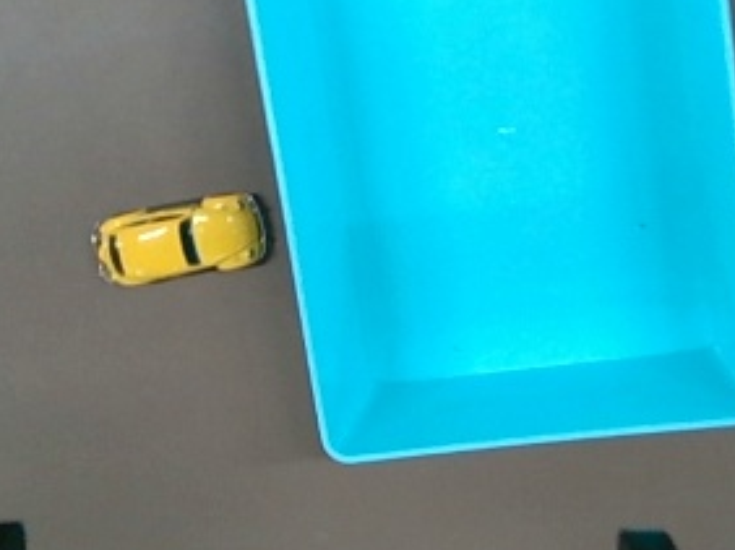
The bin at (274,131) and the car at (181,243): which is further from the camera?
Farther: the car

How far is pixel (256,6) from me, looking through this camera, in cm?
It's about 52.1 centimeters away.

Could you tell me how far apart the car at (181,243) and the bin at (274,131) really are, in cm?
Just about 11.9 centimeters.

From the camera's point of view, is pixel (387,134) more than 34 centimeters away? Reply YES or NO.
YES

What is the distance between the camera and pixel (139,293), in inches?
About 26.2 inches from the camera.

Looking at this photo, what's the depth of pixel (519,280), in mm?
Depth: 616 millimeters.

